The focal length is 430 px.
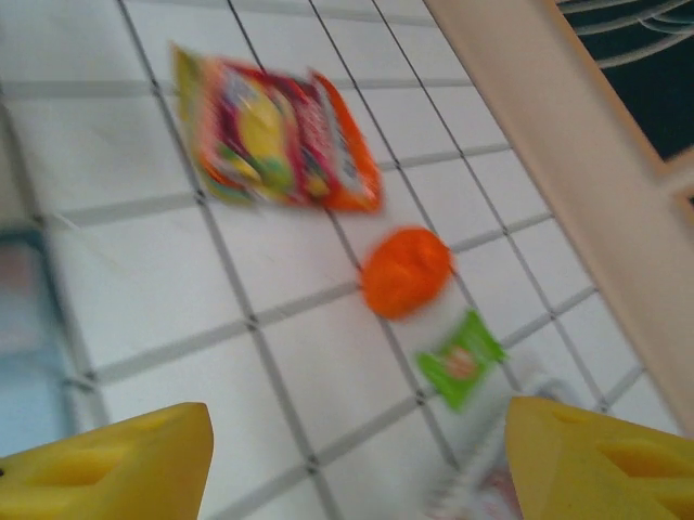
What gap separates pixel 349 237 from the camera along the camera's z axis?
0.357 meters

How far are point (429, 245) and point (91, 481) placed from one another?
0.277m

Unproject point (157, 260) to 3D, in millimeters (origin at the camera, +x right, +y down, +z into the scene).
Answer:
(-123, -3, 278)

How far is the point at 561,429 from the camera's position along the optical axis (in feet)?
0.237

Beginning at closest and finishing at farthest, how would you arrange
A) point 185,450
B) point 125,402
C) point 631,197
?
1. point 185,450
2. point 125,402
3. point 631,197

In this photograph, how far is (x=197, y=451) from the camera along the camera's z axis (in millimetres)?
87

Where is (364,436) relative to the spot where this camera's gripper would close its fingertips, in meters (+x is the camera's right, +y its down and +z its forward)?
(0.011, 0.084, 0.201)

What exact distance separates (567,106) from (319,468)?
0.485 meters

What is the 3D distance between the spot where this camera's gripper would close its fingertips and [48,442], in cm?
20.2

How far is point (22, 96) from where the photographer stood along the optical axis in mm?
280

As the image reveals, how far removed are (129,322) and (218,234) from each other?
0.084m

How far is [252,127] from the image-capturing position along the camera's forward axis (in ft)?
1.006

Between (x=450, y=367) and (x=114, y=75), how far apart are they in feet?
1.113

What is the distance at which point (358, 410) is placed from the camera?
30.0cm

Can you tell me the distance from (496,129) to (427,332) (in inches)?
12.28

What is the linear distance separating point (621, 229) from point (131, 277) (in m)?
0.510

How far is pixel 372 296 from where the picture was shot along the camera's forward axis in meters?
0.325

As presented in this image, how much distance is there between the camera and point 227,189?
301 millimetres

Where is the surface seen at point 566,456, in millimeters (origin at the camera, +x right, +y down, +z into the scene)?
(35, 30, 67)

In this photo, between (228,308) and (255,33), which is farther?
(255,33)

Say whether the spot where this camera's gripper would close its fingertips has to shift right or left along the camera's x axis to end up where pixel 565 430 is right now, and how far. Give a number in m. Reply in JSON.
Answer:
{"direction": "right", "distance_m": 0.035}

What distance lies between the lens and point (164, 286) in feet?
0.896

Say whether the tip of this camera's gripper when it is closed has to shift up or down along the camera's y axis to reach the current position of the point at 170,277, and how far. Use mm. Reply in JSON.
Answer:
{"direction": "up", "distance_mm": 26}

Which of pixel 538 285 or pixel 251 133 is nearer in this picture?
pixel 251 133

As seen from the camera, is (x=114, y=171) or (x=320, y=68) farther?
(x=320, y=68)

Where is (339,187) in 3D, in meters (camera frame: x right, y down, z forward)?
(-0.005, -0.060, 0.335)

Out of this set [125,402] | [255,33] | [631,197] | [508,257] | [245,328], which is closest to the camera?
[125,402]
